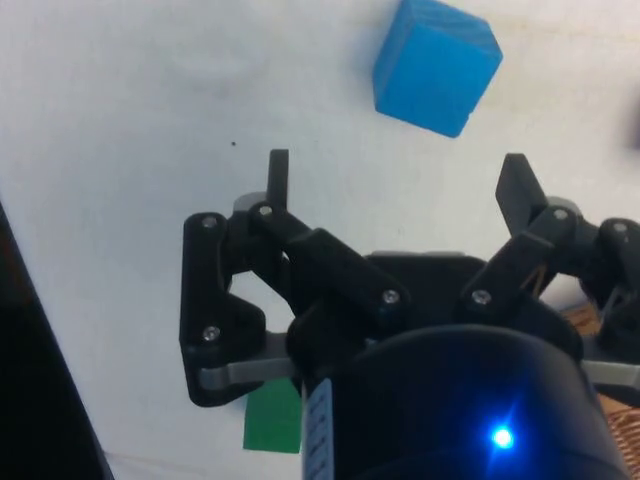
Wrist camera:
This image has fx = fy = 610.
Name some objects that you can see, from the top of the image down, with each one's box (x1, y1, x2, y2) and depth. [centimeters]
1. blue cube: [373, 0, 502, 137], 30.0 cm
2. green block: [244, 379, 301, 453], 51.1 cm

